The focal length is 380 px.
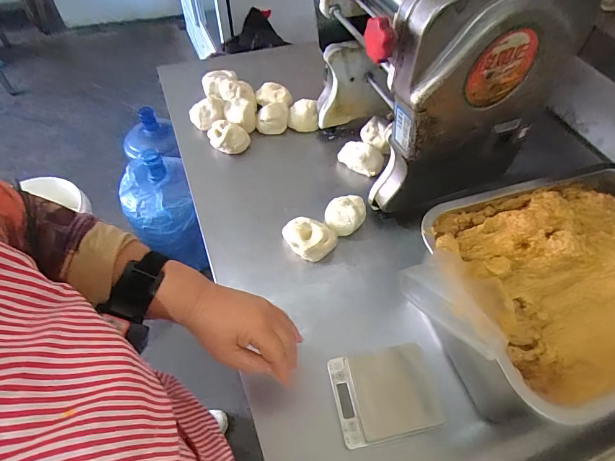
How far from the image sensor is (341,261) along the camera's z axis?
620mm

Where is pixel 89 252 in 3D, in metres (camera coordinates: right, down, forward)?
(-0.200, 0.020, 0.358)

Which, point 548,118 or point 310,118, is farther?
point 548,118

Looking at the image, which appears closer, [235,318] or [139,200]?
[235,318]

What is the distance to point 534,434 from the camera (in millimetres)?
395

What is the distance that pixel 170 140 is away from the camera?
1293mm

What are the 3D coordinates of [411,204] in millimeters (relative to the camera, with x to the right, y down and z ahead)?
(177, -44, 640)

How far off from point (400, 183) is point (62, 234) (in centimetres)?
43.1

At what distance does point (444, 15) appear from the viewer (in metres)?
0.375

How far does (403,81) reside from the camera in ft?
1.417

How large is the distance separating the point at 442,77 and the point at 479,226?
0.614 feet

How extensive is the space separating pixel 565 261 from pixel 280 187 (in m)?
0.504

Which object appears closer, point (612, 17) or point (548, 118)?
point (612, 17)

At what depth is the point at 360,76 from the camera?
69.9 centimetres

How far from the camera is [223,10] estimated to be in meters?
1.275

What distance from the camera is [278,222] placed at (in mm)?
823

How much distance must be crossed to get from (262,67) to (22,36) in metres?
1.978

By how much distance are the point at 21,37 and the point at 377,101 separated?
2.401 meters

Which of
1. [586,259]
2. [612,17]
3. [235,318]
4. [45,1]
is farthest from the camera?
[45,1]

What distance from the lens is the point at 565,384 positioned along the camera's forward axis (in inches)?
16.72

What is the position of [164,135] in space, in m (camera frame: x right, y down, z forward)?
(-0.479, -0.320, 1.297)

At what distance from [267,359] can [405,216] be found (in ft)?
1.251

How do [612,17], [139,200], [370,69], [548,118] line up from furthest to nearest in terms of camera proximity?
[139,200] > [548,118] > [370,69] > [612,17]
